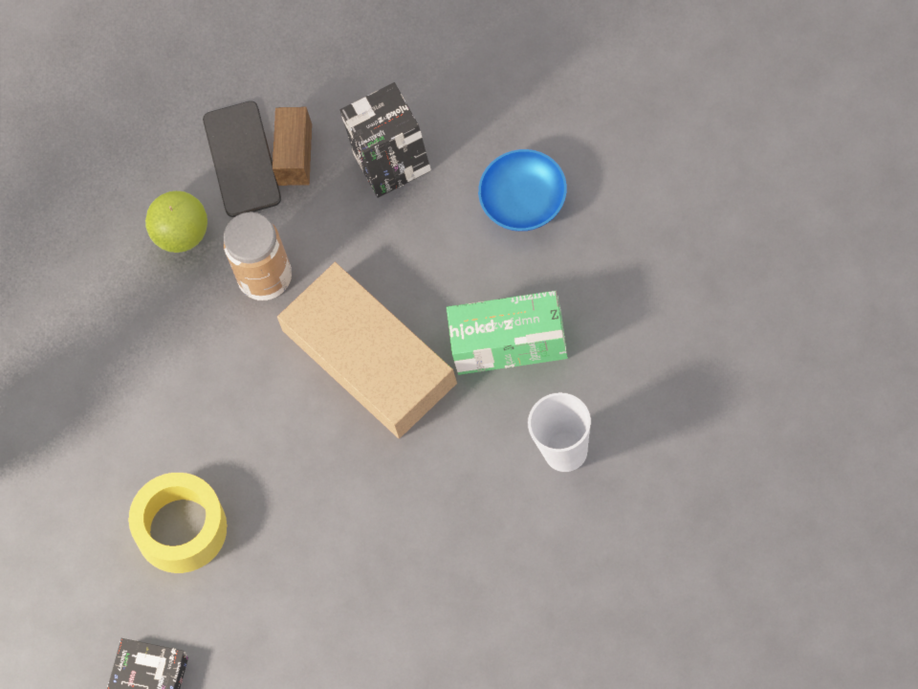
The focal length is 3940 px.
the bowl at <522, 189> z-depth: 15.9 ft
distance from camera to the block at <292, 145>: 15.9 ft
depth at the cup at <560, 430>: 15.5 ft
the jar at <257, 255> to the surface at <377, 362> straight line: 0.6 ft
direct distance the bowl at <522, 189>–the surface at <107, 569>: 2.3 ft
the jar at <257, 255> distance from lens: 15.5 ft
